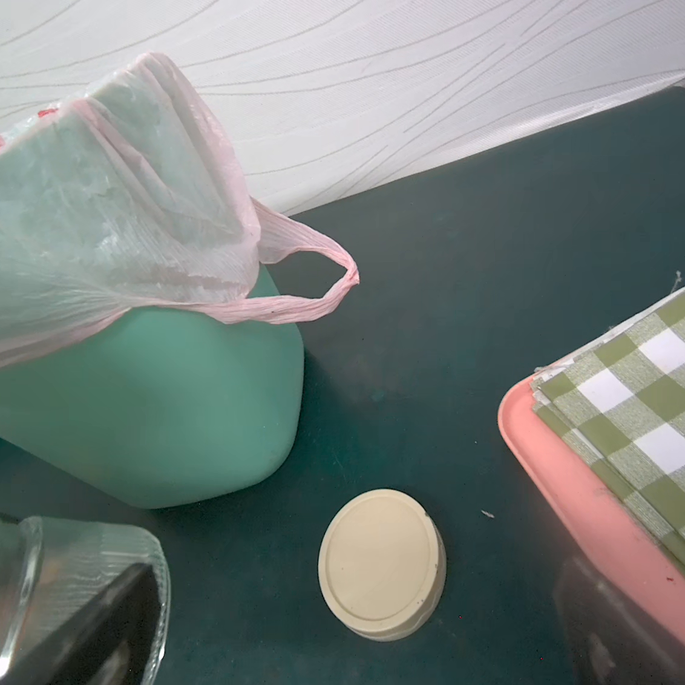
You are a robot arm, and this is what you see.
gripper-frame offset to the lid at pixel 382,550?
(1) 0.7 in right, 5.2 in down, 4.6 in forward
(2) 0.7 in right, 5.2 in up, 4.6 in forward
(1) 0.7 in right, 5.2 in down, 4.6 in forward
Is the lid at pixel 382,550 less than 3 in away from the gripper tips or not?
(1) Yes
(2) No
(2) No
